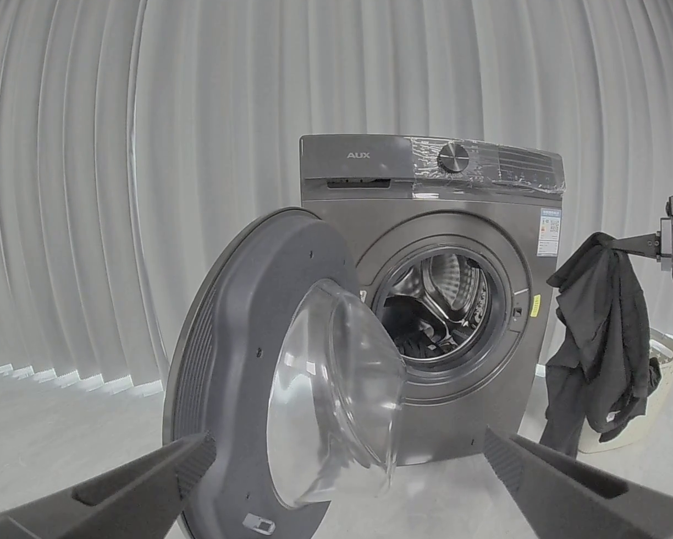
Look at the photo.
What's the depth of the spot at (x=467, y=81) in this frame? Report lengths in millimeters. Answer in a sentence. The camera sees the spot at (x=467, y=81) at a depth of 883 millimeters.
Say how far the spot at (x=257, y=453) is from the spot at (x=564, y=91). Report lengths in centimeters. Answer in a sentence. The actual distance between the spot at (x=257, y=453) and the spot at (x=564, y=91) is close to 147.2 centimeters.
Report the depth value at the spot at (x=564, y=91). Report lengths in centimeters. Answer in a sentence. The spot at (x=564, y=91) lies at roughly 85.3 centimeters from the camera.
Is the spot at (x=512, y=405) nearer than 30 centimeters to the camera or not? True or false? False
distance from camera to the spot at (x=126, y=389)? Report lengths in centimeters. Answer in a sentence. Looking through the camera, the spot at (x=126, y=389) is about 104.4 centimeters away.
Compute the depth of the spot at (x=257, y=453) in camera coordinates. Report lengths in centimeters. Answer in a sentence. The estimated depth of the spot at (x=257, y=453) from the camera is 20.0 centimeters.
